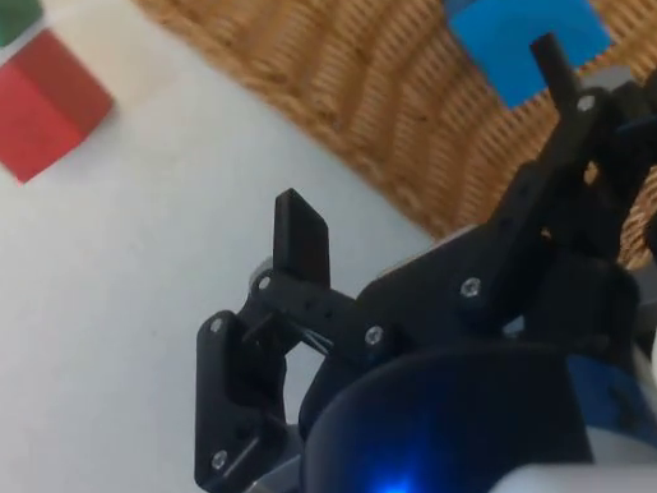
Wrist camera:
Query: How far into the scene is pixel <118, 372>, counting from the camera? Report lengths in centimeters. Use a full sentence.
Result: From where the picture was taken, pixel <118, 372> is about 54.5cm away.
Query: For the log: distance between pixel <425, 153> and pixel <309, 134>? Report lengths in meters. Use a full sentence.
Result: The distance separating pixel <425, 153> and pixel <309, 134> is roughly 0.065m.
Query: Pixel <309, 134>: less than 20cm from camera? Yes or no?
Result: No.
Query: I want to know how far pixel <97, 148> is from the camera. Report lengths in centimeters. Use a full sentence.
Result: The z-distance from the camera to pixel <97, 148> is 44.2cm.
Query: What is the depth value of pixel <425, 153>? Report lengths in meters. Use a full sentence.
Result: In camera coordinates, pixel <425, 153> has a depth of 0.388m.
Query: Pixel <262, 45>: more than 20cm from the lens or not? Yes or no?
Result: Yes.
